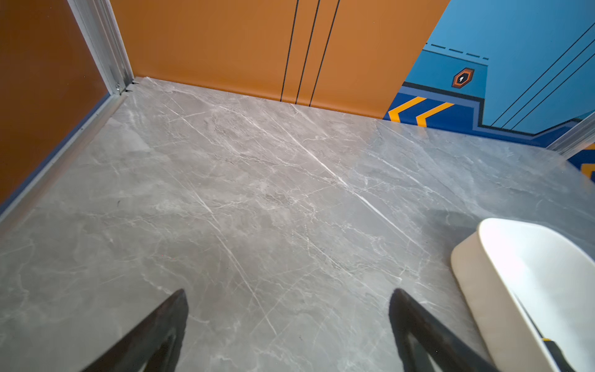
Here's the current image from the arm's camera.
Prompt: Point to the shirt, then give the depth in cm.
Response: Not in frame

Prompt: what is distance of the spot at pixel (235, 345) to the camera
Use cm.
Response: About 19.1cm

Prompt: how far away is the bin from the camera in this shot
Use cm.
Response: About 24.6cm

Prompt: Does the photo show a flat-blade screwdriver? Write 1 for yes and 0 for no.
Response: 0

